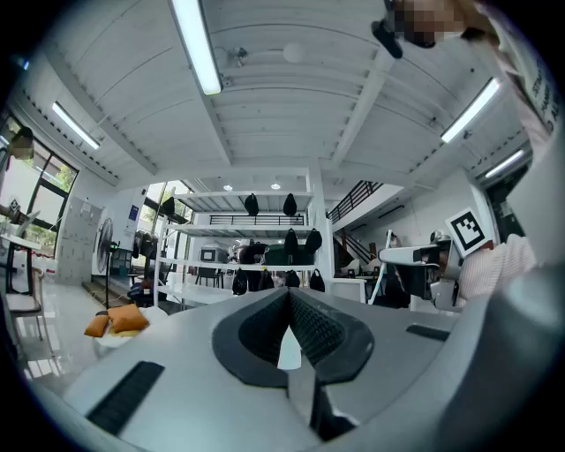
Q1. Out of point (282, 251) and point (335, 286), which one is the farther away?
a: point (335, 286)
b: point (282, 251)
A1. b

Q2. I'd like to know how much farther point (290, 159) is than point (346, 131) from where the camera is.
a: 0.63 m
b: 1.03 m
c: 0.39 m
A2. a

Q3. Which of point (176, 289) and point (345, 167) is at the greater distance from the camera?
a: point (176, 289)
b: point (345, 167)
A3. b

